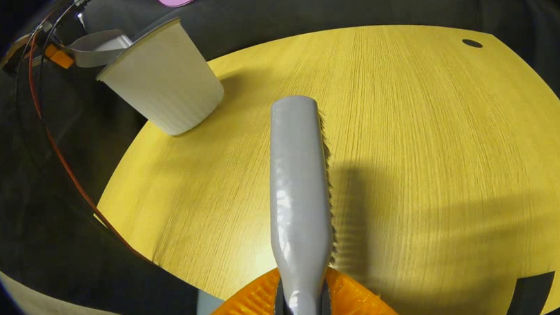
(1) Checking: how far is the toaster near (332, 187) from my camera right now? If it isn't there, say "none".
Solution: none
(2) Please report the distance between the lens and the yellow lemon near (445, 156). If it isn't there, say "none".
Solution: none
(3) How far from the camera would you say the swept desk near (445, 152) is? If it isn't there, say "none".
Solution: 0.172 metres
